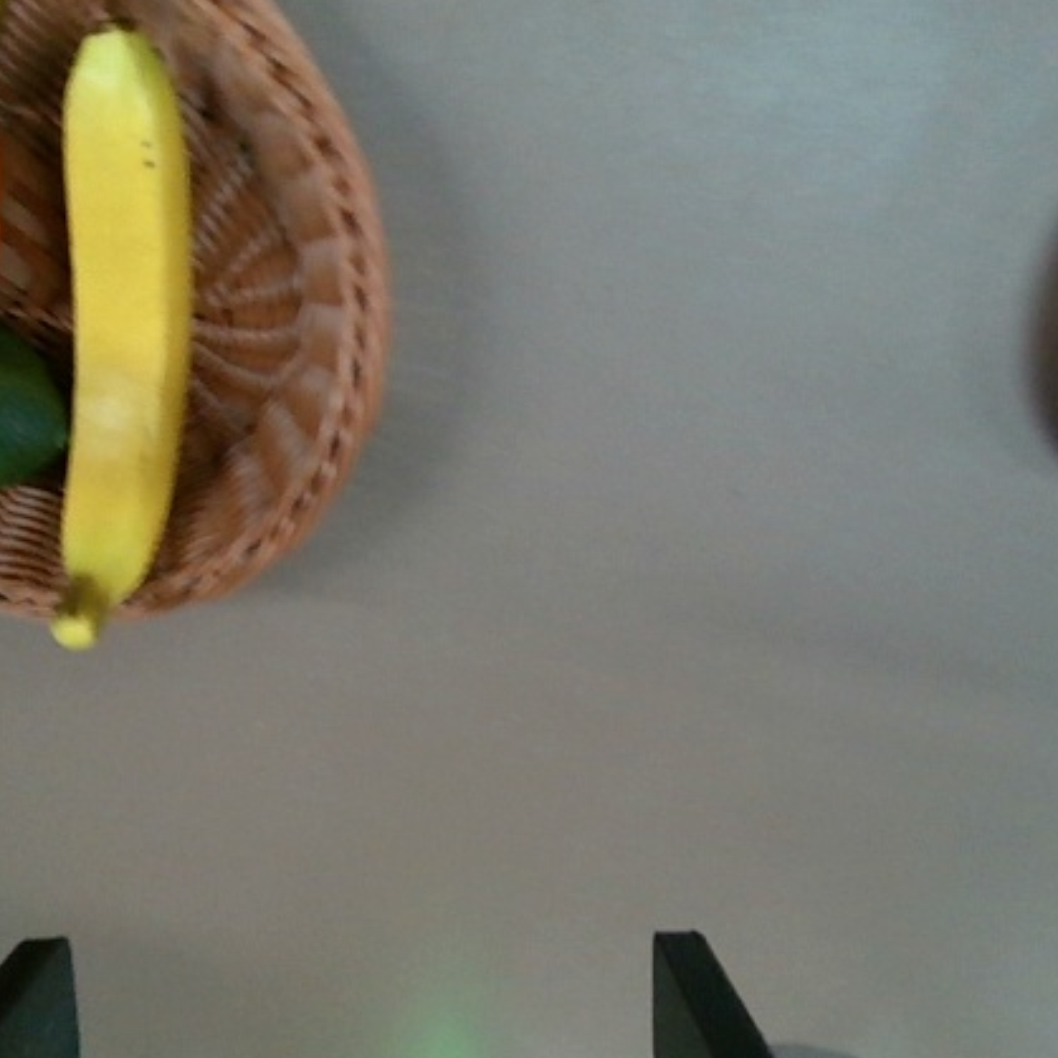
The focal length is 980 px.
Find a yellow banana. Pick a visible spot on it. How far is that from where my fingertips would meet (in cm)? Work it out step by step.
Where the fingertips would meet: at (363, 950), depth ~ 16.4 cm
Yellow banana: at (127, 173), depth ~ 30.4 cm
Forward = object depth - fingertip depth = 30.4 - 16.4 = 14.0 cm
Right of the fingertips ~ -8.3 cm
Down from the fingertips ~ -19.1 cm
Total distance = sqrt(forward**2 + right**2 + down**2) = sqrt(14.0**2 + (-8.3)**2 + (-19.1)**2) = 25.1 cm
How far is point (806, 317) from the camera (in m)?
0.391
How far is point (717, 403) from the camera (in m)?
0.408
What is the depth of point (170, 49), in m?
0.307
